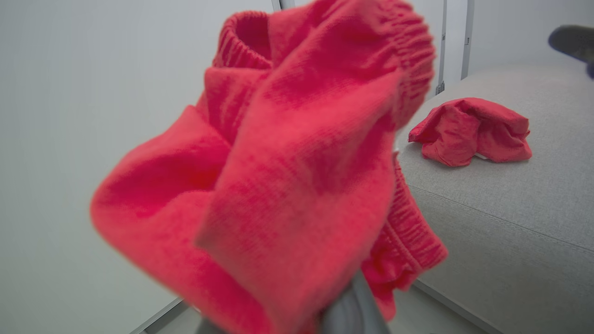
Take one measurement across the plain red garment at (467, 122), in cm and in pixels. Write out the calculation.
Actual size ≈ 11.3 cm
Edge pixels: (465, 97), (471, 159)
Size in pixels = √((471 − 465)² + (159 − 97)²) = 62 px
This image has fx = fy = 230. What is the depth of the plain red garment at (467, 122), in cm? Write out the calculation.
Distance = focal length × actual size / size in pixels = 230 × 11.3 / 62 = 41.9 cm
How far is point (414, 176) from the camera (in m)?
0.451
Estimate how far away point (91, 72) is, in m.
0.408
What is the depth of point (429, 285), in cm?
46.6
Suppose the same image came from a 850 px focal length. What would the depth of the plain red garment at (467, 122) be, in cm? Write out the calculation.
Distance = focal length × actual size / size in pixels = 850 × 11.3 / 62 = 154.9 cm
